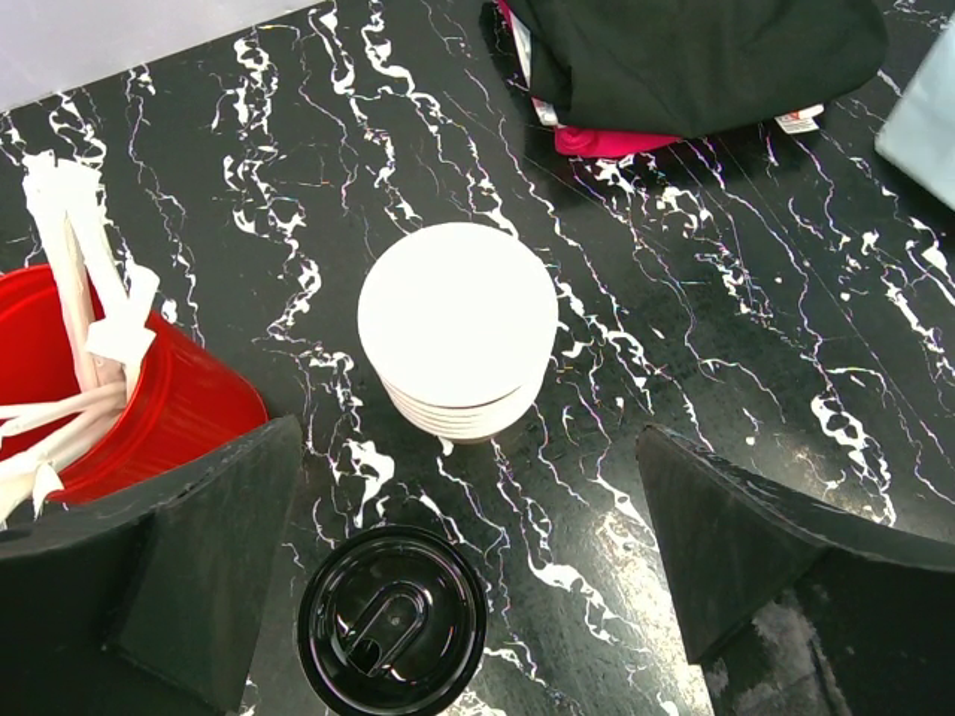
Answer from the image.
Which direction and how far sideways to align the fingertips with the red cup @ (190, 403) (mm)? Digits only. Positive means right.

-144

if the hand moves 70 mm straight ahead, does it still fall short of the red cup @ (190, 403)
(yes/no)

yes

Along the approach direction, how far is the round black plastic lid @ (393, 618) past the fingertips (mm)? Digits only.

8

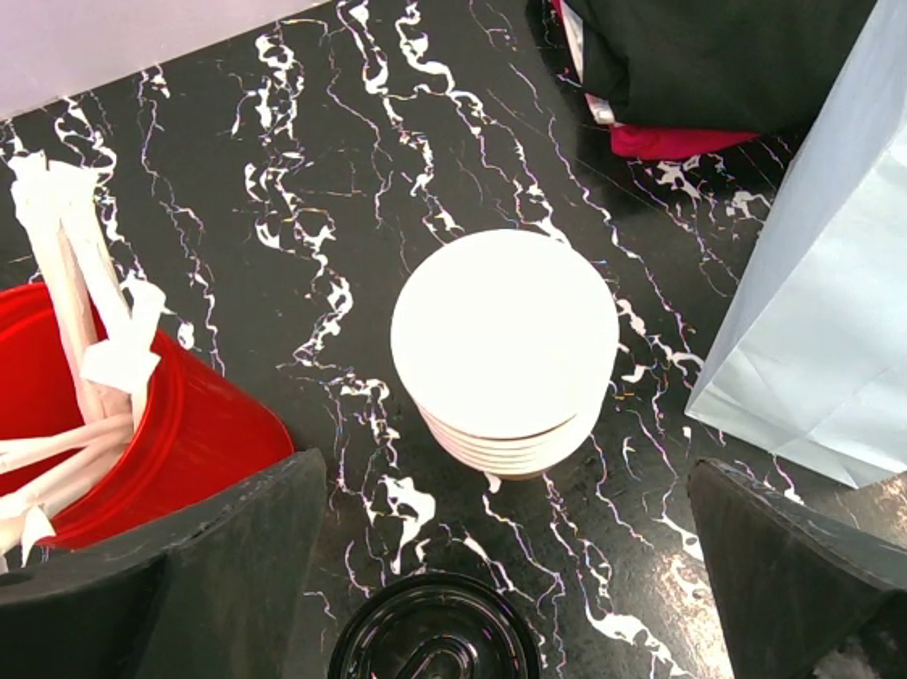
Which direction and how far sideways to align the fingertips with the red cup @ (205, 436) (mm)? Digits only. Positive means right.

-139

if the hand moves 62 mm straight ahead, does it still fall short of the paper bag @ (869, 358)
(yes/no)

yes

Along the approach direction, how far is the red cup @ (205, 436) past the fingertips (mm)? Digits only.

84

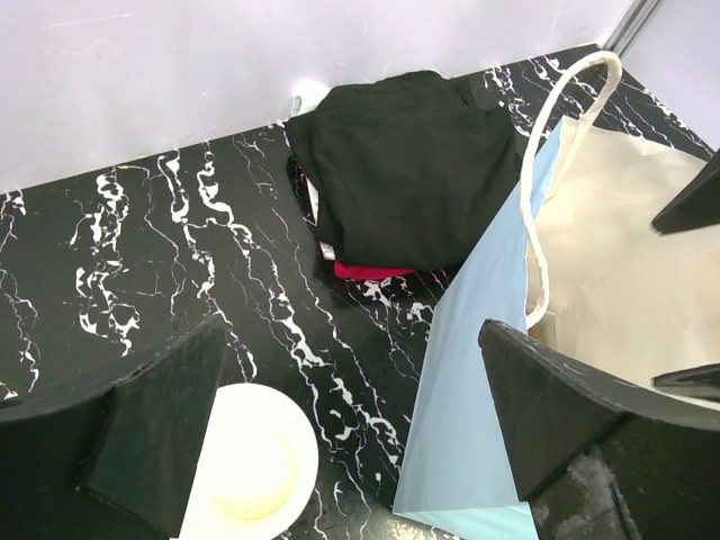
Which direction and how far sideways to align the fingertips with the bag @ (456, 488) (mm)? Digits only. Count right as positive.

55

